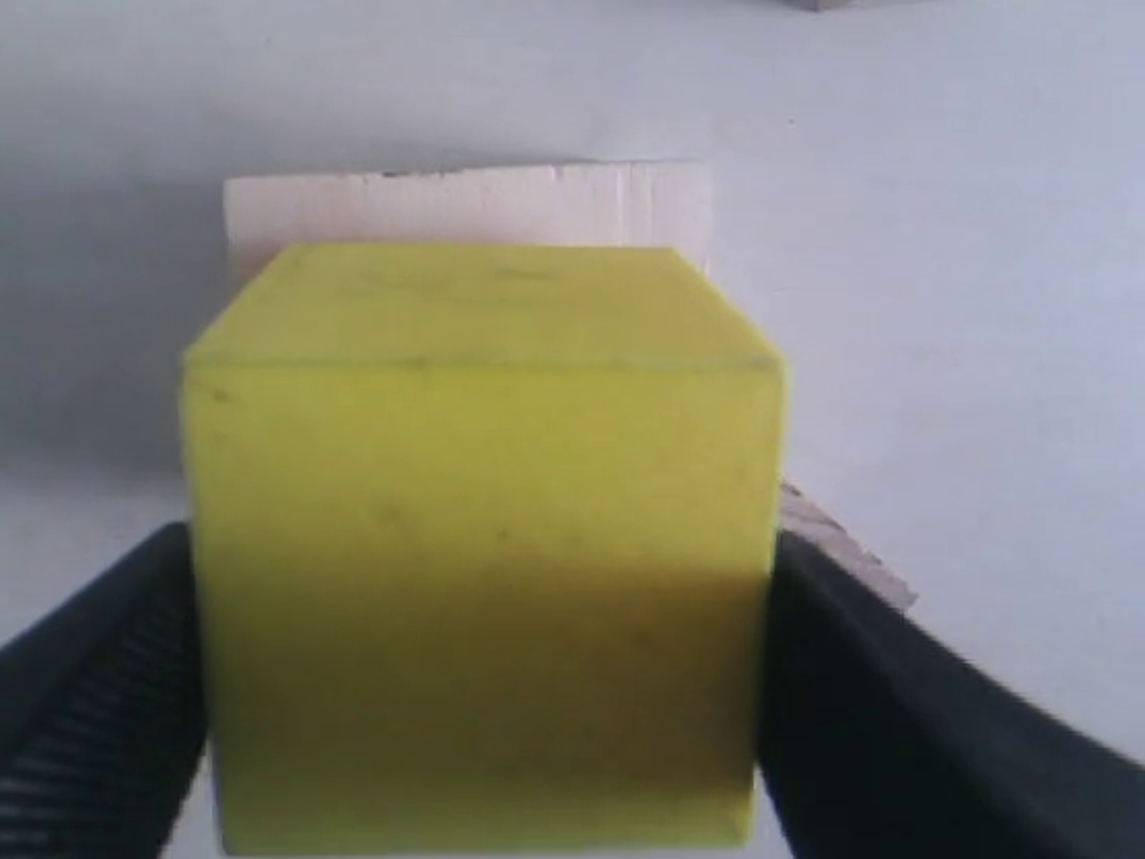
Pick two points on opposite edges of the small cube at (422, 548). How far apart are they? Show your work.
Actual span ≈ 5.5 cm
Edges: (194, 552), (773, 542)
Span in the image = √((773 − 194)² + (552 − 542)²) = 579 px
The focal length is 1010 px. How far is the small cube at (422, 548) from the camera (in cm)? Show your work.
Depth = focal length × actual span / span in the image = 1010 × 5.5 / 579 = 9.6 cm
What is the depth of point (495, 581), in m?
0.098
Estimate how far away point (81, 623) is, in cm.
9.0
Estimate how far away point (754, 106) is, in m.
0.248
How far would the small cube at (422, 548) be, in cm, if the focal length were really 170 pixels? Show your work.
Depth = focal length × actual span / span in the image = 170 × 5.5 / 579 = 1.6 cm
